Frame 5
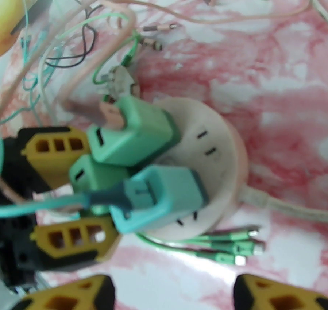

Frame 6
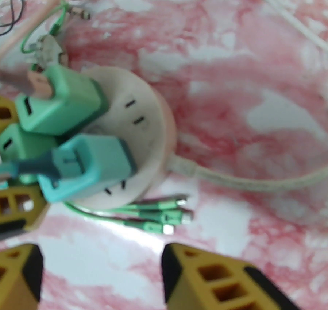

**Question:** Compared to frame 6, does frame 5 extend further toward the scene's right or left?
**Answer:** left

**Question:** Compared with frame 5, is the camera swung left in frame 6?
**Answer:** no

